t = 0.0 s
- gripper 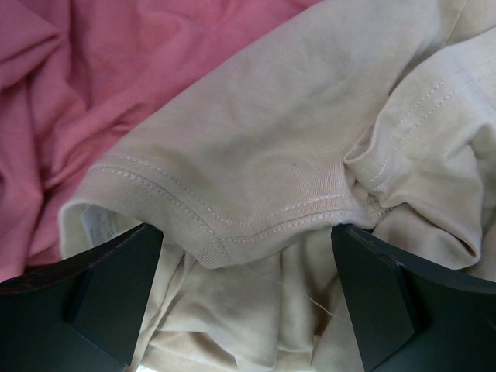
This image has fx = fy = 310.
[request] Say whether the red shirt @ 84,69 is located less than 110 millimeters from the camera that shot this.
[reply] No
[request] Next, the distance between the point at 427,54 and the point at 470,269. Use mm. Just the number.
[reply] 104
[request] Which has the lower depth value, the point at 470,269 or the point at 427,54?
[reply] point at 470,269
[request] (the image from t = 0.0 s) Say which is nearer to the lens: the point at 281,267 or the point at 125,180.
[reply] point at 125,180
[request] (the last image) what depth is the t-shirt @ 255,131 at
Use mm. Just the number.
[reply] 139
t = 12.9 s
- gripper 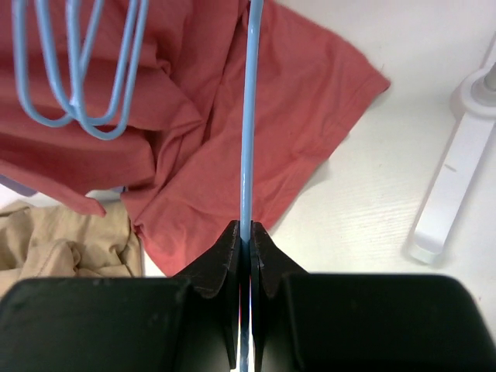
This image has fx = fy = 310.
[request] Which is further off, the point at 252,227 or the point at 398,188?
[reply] point at 398,188
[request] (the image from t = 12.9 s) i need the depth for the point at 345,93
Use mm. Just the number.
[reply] 363
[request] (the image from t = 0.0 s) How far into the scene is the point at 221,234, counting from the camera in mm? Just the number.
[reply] 134
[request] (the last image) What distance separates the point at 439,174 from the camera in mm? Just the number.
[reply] 311
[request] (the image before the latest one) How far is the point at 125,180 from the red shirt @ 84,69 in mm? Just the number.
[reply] 98
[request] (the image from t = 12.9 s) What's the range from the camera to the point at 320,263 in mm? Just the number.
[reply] 340
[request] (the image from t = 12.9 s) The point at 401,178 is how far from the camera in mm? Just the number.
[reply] 335
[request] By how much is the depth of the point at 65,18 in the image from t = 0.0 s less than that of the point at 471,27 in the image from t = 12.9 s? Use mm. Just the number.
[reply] 175
